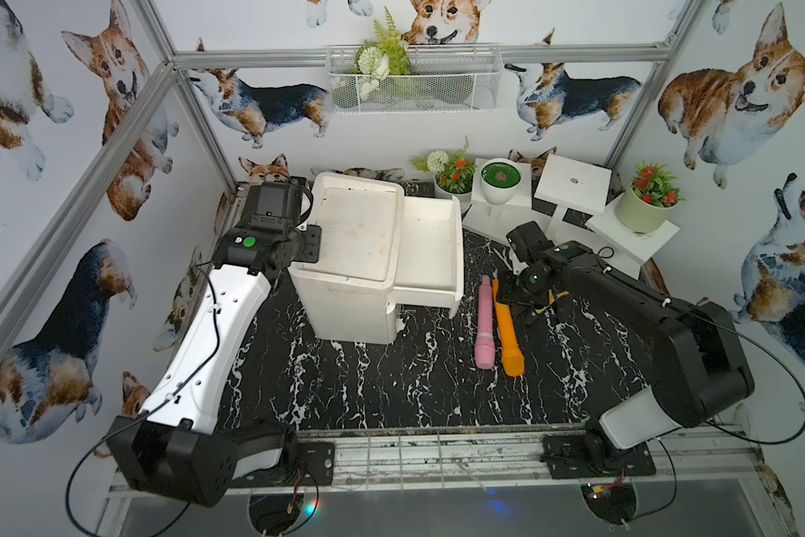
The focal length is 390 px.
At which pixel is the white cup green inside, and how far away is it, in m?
(500, 179), 0.926 m
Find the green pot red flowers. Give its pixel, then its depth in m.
(642, 208), 0.844 m
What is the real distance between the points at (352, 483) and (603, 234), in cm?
74.1
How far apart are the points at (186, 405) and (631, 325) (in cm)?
54.7
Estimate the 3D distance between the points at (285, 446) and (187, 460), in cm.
33.1
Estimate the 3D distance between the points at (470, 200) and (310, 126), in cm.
49.9
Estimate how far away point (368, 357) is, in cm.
88.8
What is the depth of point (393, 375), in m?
0.864
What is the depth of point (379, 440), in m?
0.789
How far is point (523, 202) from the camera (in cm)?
98.2
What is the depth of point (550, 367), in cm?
87.3
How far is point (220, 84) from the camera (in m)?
1.004
